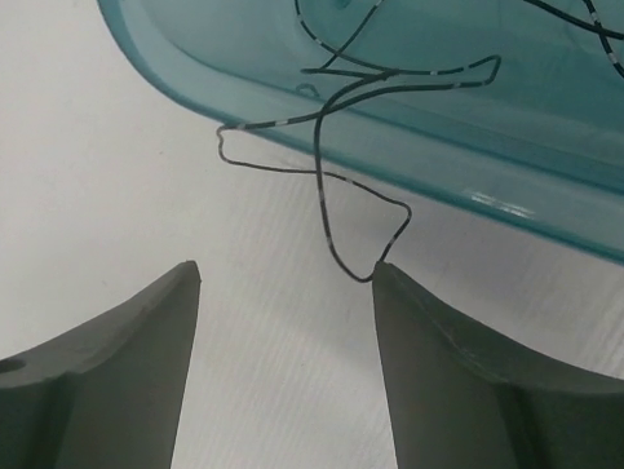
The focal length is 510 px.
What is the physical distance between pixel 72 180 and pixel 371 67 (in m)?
0.191

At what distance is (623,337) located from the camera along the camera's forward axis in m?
0.178

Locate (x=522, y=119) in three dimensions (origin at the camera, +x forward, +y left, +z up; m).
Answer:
(0.185, -0.076, 0.042)

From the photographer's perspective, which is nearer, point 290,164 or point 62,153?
point 290,164

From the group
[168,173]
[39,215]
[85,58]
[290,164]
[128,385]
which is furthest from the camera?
[39,215]

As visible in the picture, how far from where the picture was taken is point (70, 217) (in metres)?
0.295

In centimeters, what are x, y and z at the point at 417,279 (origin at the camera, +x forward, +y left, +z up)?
(20.7, -4.3, -1.8)

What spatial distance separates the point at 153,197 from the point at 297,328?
0.107 meters

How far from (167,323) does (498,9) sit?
0.163 m

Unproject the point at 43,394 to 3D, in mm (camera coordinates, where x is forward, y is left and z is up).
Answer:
(57, 31, -19)

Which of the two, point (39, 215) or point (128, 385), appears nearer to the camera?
point (128, 385)

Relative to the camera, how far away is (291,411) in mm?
235

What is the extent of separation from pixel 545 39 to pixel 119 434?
7.19 inches

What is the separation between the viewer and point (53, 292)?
303 millimetres

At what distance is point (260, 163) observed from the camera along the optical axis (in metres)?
0.237

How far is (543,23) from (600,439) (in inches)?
6.75

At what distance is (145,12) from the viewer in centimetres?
16.6

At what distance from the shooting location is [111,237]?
0.920 ft

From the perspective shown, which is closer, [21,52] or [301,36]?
[301,36]

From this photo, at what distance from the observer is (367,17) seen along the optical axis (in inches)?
8.17

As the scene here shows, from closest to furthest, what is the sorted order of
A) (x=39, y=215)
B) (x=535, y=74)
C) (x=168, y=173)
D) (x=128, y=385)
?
1. (x=128, y=385)
2. (x=535, y=74)
3. (x=168, y=173)
4. (x=39, y=215)

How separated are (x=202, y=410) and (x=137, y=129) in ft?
0.502

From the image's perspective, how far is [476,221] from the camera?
197mm
